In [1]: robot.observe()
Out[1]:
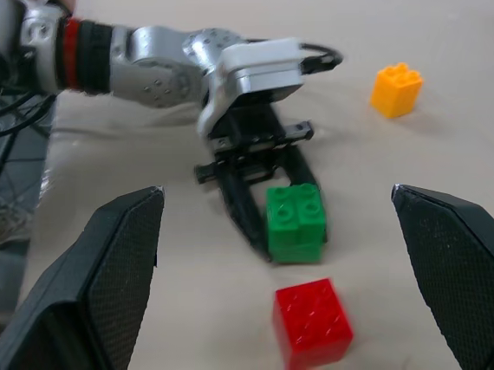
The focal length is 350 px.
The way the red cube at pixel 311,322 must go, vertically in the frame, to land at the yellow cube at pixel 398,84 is up.
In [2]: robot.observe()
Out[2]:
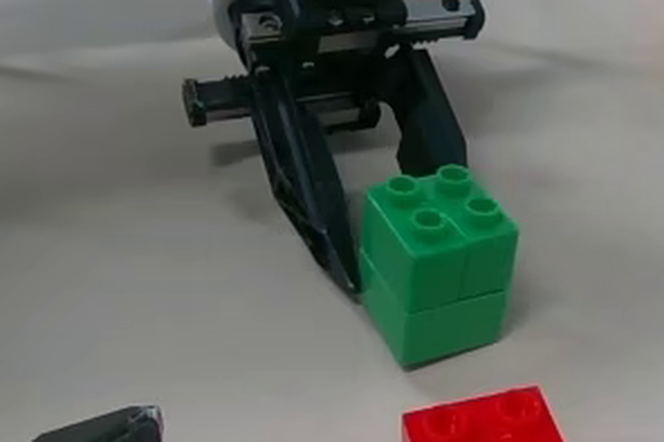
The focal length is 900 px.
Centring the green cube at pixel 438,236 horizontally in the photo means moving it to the left.
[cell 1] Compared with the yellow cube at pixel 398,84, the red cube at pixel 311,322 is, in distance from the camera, closer.
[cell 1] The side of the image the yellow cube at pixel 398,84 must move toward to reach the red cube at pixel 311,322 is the left.
